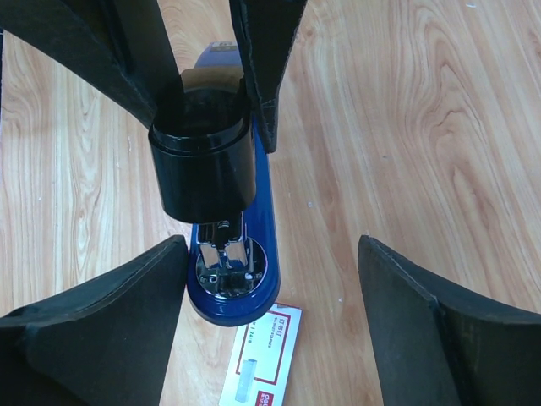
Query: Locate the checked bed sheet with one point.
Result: no checked bed sheet visible
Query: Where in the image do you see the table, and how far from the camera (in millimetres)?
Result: <469, 152>, 256 mm
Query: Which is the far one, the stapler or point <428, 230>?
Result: point <428, 230>
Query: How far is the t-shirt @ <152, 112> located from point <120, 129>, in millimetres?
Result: no t-shirt visible
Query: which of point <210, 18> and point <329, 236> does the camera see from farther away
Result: point <210, 18>
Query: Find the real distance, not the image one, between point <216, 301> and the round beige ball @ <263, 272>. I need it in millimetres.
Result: not in frame
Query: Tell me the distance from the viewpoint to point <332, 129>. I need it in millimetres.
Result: 274
